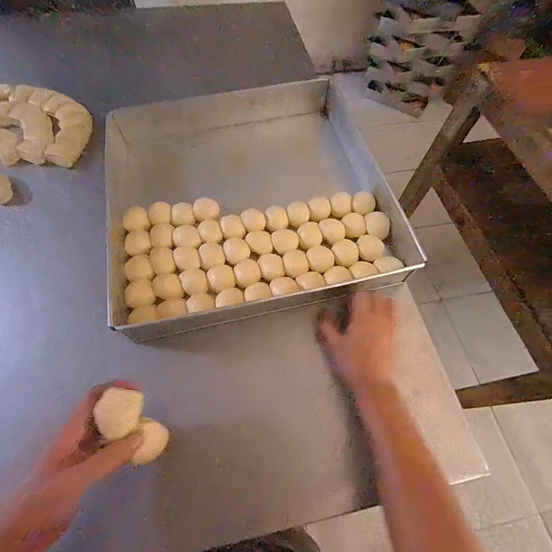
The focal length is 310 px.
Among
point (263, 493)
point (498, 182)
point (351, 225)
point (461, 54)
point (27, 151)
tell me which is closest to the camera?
point (263, 493)

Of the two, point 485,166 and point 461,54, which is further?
point 461,54

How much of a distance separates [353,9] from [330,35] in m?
0.167

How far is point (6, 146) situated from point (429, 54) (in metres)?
2.046

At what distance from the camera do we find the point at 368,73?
1.931m

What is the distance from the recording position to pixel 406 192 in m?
1.177

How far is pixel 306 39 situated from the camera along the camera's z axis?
180.9 centimetres

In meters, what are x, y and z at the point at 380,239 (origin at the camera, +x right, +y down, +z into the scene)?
(0.162, -0.056, 0.474)

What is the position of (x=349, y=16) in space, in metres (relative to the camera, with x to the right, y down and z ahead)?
(0.423, -1.482, 1.752)

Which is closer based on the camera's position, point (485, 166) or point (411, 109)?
point (485, 166)

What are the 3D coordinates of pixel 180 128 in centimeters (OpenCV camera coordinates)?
(-18.1, -28.1, 58.3)

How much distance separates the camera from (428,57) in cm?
173.6

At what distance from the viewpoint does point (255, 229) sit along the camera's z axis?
0.483 metres

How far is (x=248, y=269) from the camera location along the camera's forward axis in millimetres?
443

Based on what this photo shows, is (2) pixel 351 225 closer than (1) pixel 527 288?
Yes

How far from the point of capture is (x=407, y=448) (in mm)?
323

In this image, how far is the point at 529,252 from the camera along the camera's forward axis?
0.779 meters

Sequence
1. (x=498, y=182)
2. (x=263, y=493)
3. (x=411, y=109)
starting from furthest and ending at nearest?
(x=411, y=109)
(x=498, y=182)
(x=263, y=493)

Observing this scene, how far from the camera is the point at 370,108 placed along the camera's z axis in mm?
2028

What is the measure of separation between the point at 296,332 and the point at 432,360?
185 mm

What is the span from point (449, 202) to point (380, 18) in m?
1.349

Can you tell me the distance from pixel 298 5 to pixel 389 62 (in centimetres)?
60.0

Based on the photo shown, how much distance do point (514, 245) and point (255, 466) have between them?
854 millimetres
